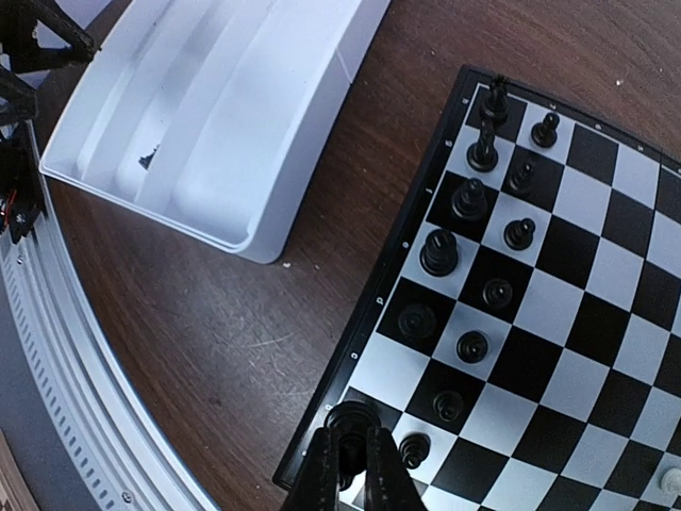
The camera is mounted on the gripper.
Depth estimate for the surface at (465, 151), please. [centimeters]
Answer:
18.8
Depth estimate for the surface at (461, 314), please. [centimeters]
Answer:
17.3
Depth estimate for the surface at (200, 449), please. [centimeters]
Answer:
20.7
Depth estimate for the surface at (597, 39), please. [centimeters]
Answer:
19.6
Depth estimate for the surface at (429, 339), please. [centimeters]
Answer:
17.5
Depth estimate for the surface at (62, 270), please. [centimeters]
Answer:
27.0
